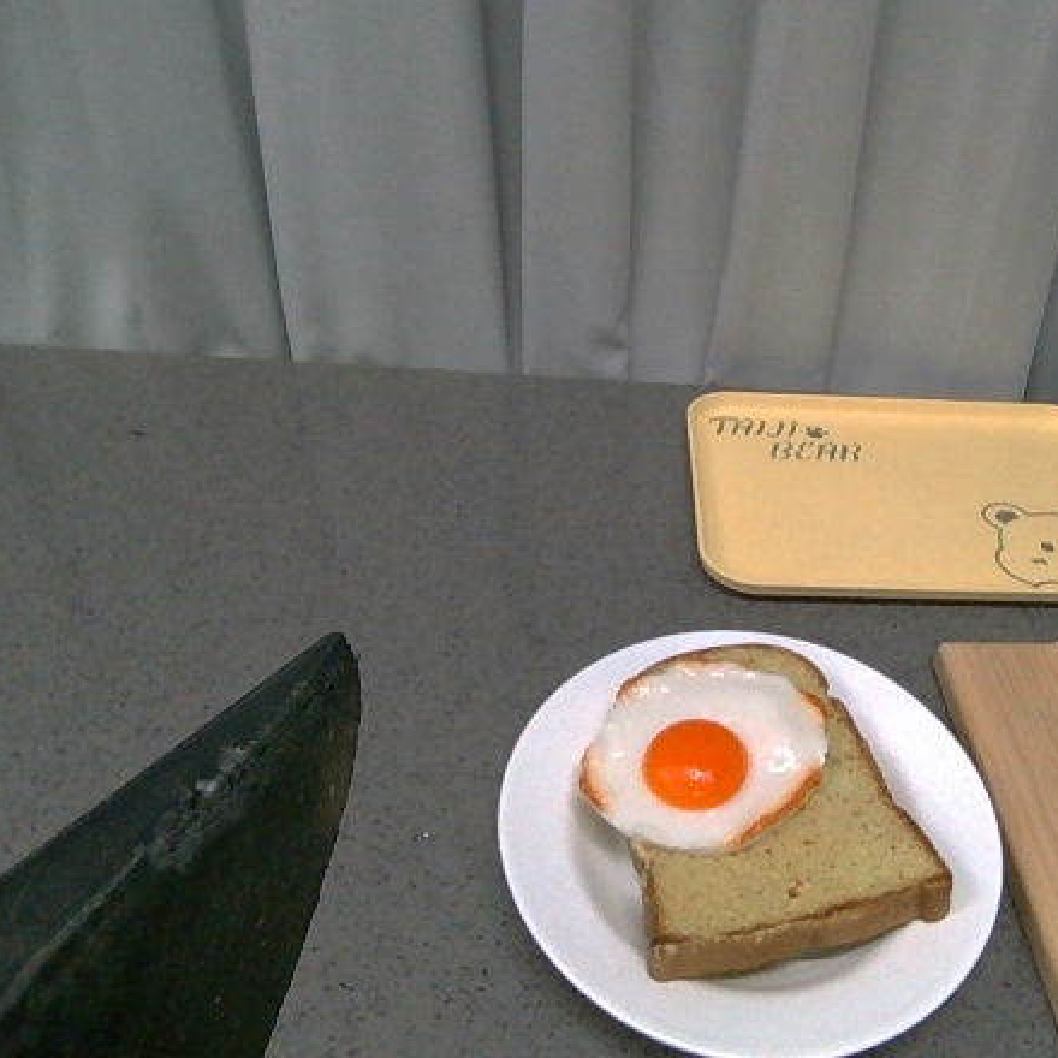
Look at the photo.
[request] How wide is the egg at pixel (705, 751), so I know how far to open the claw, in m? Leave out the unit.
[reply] 0.087
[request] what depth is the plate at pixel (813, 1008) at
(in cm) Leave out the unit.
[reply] 32.2
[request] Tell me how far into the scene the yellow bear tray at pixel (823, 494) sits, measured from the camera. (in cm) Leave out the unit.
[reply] 63.8
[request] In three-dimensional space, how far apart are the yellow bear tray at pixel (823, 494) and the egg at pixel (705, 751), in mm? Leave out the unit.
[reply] 304
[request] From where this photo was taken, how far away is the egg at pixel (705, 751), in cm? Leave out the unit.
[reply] 36.5
